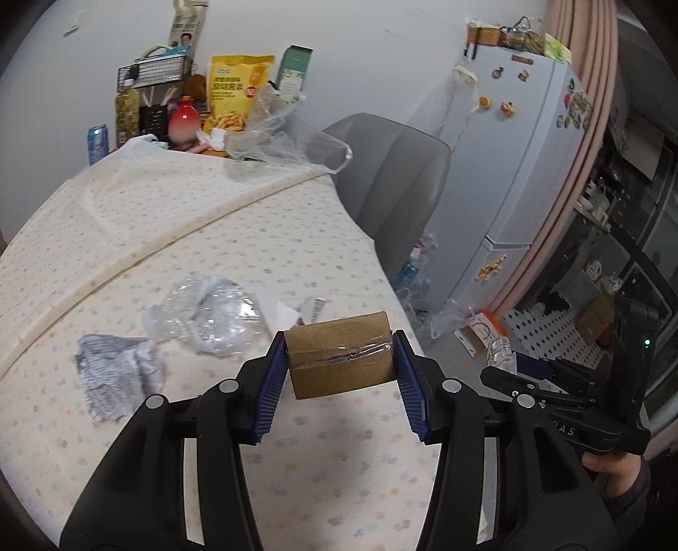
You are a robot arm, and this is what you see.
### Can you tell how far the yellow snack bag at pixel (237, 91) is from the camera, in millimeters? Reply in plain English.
585 mm or so.

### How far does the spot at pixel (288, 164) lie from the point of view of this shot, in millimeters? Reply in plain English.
548 mm, roughly.

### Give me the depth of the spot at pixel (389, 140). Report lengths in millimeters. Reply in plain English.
The camera is 739 mm from the spot at pixel (389, 140).

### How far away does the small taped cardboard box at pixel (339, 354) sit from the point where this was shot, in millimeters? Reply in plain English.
105 mm from the camera.

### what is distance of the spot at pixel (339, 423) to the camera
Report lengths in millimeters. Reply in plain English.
Looks like 183 mm.

